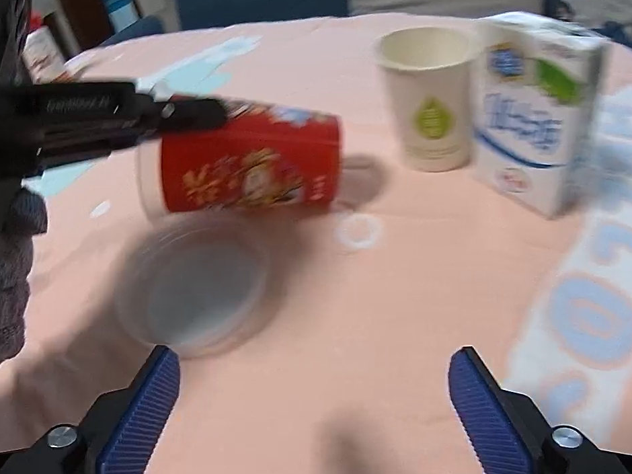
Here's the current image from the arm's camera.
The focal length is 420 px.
Find the depth of the red cup at 274,155.
229 millimeters

Length of the red cup at 274,155?
120 millimeters

Determine whether the red cup at 274,155 is wider than 100 millimeters. Yes or no?
no

How do the white paper cup at 419,104 and the white milk carton at 543,64 compare, which is closer to the camera?
the white milk carton

